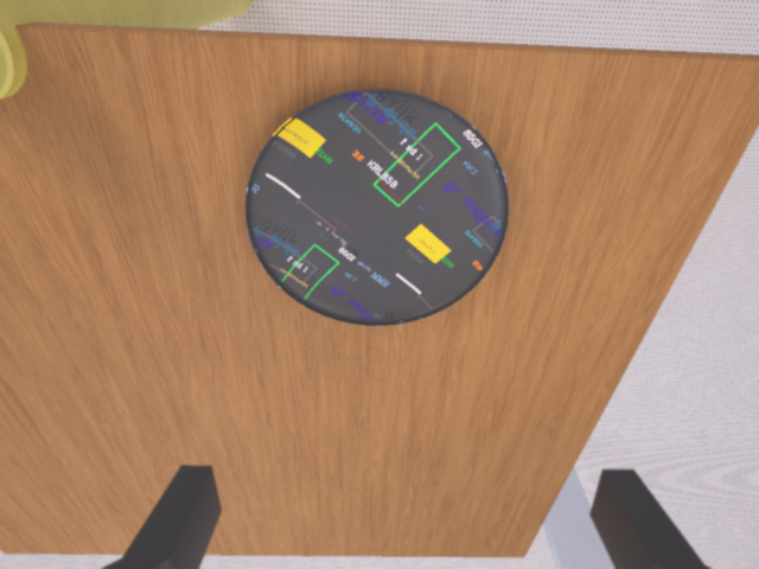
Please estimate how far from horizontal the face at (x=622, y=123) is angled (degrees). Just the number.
0
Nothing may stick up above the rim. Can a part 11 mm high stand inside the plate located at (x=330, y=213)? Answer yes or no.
Yes
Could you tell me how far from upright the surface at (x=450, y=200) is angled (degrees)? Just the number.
90
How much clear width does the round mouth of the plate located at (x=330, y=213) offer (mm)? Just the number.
257
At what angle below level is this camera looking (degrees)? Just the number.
54
